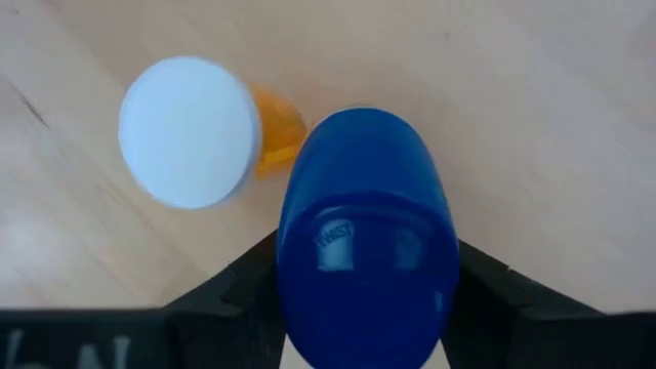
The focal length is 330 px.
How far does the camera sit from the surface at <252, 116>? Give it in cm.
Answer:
The surface at <252, 116> sits about 9.5 cm away.
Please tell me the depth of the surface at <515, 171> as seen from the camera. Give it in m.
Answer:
I'd say 0.143 m.
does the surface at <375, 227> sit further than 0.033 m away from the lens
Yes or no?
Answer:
Yes.
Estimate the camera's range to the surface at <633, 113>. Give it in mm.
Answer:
Depth: 131 mm.
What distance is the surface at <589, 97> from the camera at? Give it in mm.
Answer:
Estimated at 134 mm.
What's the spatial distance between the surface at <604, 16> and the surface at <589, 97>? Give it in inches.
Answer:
Just about 1.2 in.
